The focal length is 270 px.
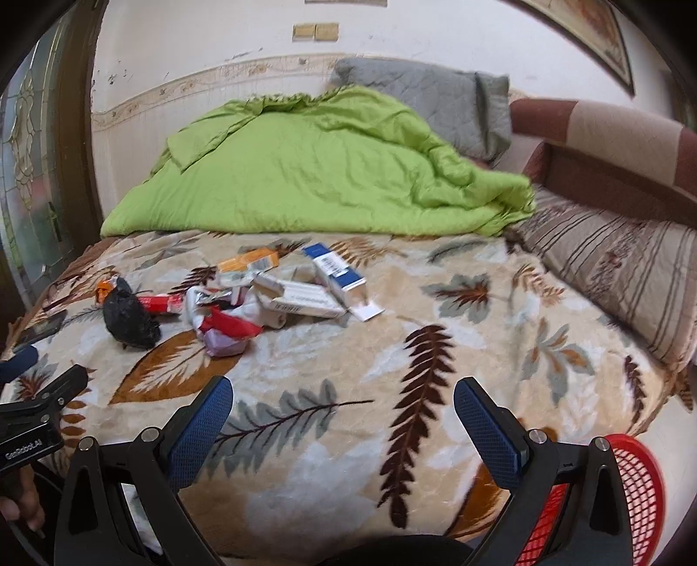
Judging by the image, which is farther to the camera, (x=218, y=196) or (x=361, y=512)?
(x=218, y=196)

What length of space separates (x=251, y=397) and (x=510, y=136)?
1082mm

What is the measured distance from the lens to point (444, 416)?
212 mm

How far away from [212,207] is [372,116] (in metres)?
0.534

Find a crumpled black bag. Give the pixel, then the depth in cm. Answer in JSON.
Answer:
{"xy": [127, 320], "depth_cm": 22.5}

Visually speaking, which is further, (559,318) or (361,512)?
(559,318)

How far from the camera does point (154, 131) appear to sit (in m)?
0.744

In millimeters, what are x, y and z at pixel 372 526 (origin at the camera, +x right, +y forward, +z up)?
(21, 145, -167)

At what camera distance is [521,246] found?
0.557 meters

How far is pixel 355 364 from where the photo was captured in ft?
0.881

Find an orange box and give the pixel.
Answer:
[249,263]

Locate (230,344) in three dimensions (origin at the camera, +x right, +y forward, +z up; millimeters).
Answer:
(-115, 251, -44)

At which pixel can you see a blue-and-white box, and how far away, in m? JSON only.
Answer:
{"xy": [337, 274], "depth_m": 0.345}

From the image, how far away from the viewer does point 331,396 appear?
0.234 meters

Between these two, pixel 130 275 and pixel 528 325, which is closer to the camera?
pixel 528 325

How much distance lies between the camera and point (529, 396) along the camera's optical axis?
21.9cm

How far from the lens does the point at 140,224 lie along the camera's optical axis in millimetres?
559

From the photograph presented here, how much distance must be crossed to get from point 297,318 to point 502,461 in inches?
11.77

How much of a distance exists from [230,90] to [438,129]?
790mm

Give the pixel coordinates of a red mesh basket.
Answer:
(638, 487)

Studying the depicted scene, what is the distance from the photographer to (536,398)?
0.708 ft

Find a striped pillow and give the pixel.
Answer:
[618, 261]

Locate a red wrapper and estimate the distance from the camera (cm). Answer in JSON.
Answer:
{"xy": [230, 325], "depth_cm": 24.0}
